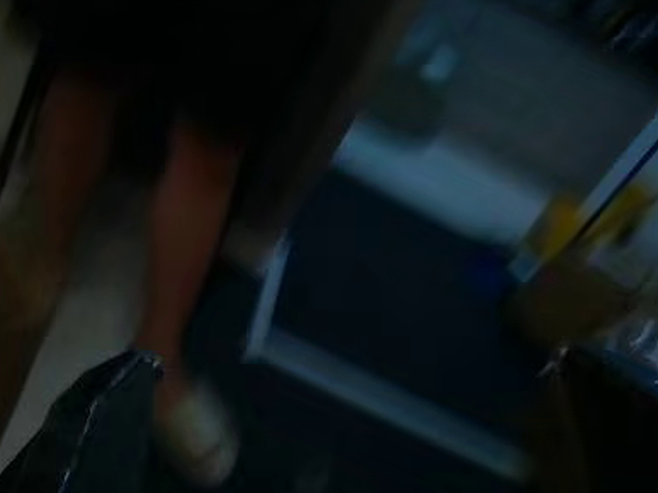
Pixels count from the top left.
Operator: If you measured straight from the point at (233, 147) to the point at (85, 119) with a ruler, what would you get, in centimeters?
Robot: approx. 25.9 cm
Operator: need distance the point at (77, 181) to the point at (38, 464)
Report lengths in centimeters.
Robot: approx. 108.0 cm
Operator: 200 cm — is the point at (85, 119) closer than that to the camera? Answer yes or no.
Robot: yes
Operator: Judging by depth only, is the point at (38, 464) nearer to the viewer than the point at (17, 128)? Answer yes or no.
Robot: yes
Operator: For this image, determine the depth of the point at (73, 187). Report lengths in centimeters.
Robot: approx. 108.8 cm
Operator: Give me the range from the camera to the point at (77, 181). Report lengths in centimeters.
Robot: approx. 108.3 cm
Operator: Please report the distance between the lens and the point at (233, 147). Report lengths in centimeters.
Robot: approx. 92.2 cm
